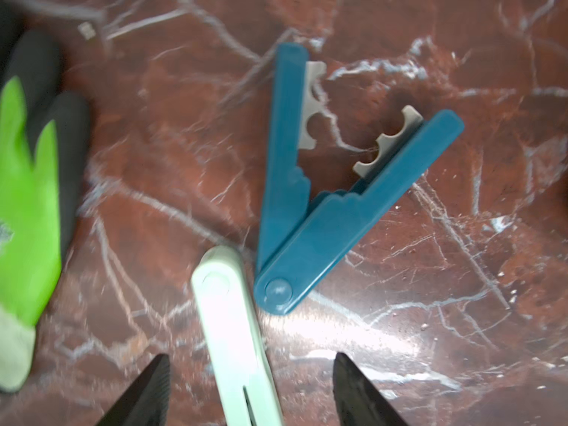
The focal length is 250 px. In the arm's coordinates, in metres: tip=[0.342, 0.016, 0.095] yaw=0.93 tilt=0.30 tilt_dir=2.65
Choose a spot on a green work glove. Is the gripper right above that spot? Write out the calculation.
Green work glove: at (7, 134)
Where the gripper would land: (255, 296)
Offset right in the image: about -0.143 m
Offset up in the image: about 0.089 m
Image right, in the arm's axes = (cos(yaw), sin(yaw)) = (cos(0.93), sin(0.93)) = (0.598, 0.802)
Image up, in the arm's axes = (-sin(yaw), cos(yaw)) = (-0.802, 0.598)
Move = offset right * image right + offset up * image up = -0.143 * (0.598, 0.802) + 0.089 * (-0.802, 0.598) = (-0.157, -0.061) m
Target = tip + move = (0.342, 0.016) + (-0.157, -0.061) = (0.185, -0.045) m
Length of the move = sqrt((-0.157)^2 + (-0.061)^2) = 0.168 m
Lined up (within 0.02 m)? 0.168 >= 0.02, so no
